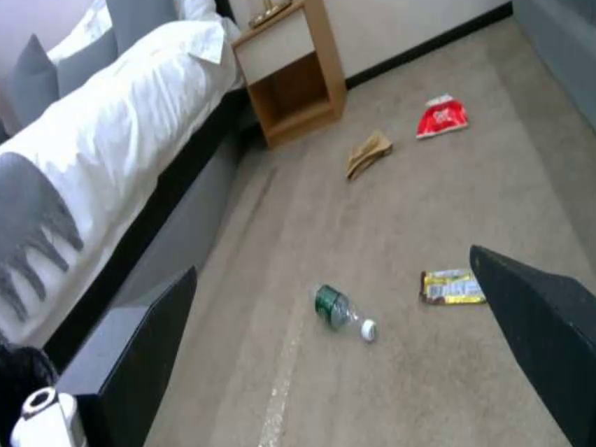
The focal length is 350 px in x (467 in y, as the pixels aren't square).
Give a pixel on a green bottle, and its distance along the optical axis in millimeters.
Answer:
[335, 306], 756 millimeters

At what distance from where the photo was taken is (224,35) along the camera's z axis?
1.384 metres

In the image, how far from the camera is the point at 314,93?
1.843m

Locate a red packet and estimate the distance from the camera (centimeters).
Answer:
[442, 116], 114.2 centimeters

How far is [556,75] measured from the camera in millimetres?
981

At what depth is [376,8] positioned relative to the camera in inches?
66.73

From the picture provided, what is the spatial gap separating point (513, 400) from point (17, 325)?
0.921 metres

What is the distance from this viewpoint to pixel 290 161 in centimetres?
158.6

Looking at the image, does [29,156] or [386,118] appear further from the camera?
[386,118]

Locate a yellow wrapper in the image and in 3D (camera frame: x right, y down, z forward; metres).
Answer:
(453, 287), at (0.324, 0.099, 0.708)

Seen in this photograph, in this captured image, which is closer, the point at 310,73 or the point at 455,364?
the point at 455,364

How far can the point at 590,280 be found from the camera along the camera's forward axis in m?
0.588

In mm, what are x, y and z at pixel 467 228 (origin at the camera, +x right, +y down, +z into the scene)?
(405, 9, 810)

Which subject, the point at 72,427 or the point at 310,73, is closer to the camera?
the point at 72,427

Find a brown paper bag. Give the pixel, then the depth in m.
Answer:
(368, 152), 1.214 m

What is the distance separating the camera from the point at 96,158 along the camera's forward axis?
0.944m

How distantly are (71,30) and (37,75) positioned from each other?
12.90 inches

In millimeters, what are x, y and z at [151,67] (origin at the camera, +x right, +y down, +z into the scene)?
(-525, -420, 1247)

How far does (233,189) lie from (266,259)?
613 mm

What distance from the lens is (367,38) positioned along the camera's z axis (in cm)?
176.5

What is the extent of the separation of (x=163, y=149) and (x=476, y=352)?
101.3 cm
